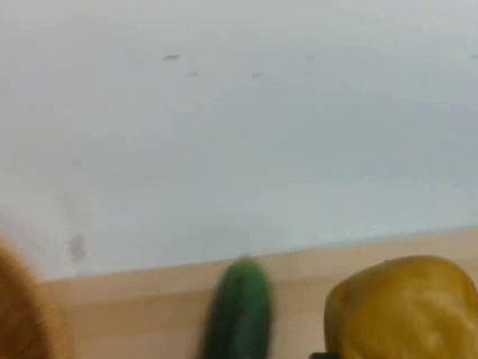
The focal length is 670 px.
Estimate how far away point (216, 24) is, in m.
0.539
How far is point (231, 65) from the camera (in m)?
0.519
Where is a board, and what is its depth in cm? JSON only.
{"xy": [134, 321], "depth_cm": 41.7}
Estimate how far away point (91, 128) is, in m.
0.492
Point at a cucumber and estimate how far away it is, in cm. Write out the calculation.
Pixel: (236, 336)
Endpoints: (203, 342), (268, 353)
Span in the image = sqrt((268 - 203)**2 + (353 - 342)**2) = 66 px
Actual span ~ 3.8 cm
Depth = focal length * actual span / span in the image = 670 * 3.8 / 66 = 38.6 cm
